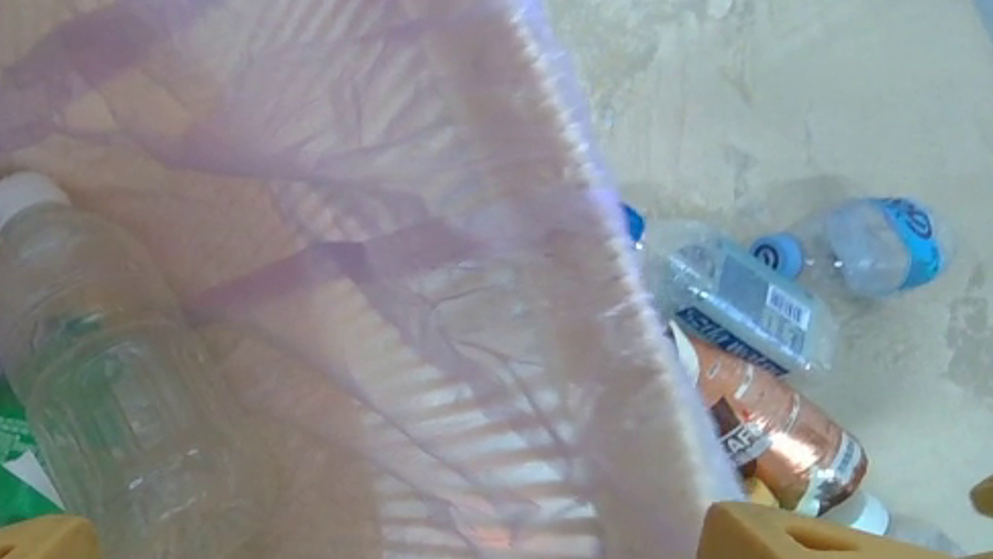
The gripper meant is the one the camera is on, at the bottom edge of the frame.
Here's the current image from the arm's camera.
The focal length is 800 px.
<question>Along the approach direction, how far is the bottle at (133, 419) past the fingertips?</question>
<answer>0.134 m</answer>
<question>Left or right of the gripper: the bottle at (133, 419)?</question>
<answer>Left</answer>
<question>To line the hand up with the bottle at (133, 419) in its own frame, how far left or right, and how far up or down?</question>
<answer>Left: 0.082 m / down: 0.087 m</answer>
